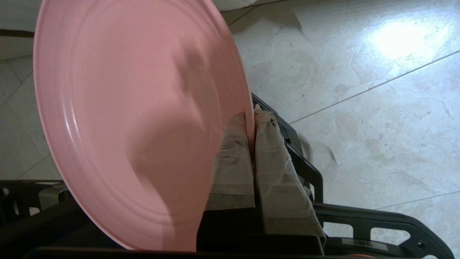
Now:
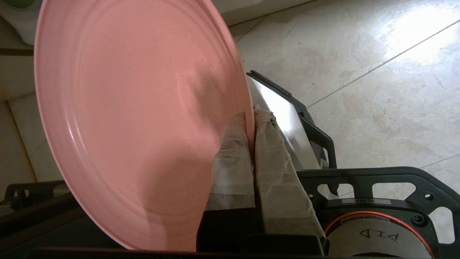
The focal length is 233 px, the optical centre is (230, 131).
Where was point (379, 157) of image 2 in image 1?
[367, 185]
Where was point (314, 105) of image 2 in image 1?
[301, 120]
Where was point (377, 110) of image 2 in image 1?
[372, 134]
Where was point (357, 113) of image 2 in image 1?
[349, 135]
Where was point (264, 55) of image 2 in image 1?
[248, 54]
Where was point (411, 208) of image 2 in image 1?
moved
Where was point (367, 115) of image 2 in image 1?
[360, 138]
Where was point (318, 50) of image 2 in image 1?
[313, 56]
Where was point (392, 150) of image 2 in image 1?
[383, 179]
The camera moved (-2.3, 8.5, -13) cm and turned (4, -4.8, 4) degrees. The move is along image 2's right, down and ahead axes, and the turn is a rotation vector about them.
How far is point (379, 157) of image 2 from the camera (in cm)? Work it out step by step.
Match in image 1: (367, 185)
Lens distortion: small
With the camera's turn undone = (367, 185) rotated by (-4, 4.8, -4) degrees = (402, 195)
Disparity in y = 195 - 157 = 38 px
Pixels from centre = 195 - 131 = 64 px
Depth = (focal length · move down - pixels from centre · move ahead) / disparity = (233 · 8.5 - 64 · (-13)) / 38 = (1980.5 - (-832)) / 38 = 2812.5 / 38 = 74.0 cm
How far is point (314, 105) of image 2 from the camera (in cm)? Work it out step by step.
Match in image 1: (301, 120)
Lens distortion: small
With the camera's turn undone = (301, 120) rotated by (-4, 4.8, -4) degrees = (322, 130)
Disparity in y = 130 - 105 = 25 px
Pixels from centre = 130 - 131 = -1 px
Depth = (focal length · move down - pixels from centre · move ahead) / disparity = (233 · 8.5 - (-1) · (-13)) / 25 = (1980.5 - 13) / 25 = 1967.5 / 25 = 78.7 cm
